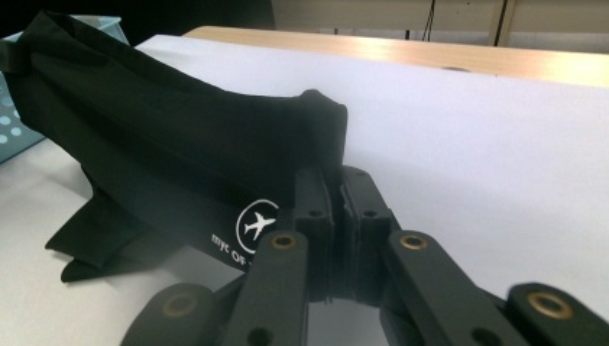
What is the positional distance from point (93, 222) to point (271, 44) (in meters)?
0.379

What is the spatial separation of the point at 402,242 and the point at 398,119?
222 millimetres

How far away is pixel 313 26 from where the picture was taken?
1.584 meters

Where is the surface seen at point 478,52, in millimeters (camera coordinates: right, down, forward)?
(203, -140, 365)

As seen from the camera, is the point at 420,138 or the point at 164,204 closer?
the point at 164,204

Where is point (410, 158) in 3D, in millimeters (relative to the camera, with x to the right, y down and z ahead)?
(80, -11, 239)

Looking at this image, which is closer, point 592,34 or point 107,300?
point 107,300

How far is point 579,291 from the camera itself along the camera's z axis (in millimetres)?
153

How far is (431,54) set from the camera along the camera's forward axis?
38.4cm

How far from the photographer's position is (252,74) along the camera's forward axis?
395mm

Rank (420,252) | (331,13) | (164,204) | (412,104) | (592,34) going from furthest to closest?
1. (331,13)
2. (592,34)
3. (412,104)
4. (164,204)
5. (420,252)

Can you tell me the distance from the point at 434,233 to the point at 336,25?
153.3cm

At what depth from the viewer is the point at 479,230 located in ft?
0.609

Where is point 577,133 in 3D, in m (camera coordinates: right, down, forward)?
(0.194, -0.028, 0.223)

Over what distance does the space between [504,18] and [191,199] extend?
4.651ft

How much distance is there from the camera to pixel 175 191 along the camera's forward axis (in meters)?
0.163

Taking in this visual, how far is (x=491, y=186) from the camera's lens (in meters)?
0.207

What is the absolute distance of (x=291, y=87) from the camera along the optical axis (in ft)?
1.151

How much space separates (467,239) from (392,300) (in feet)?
0.444

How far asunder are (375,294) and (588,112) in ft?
0.854

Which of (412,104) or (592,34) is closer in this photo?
(412,104)

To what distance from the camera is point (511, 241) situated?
0.580 feet

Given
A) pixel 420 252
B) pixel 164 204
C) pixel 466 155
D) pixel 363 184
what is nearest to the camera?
pixel 420 252
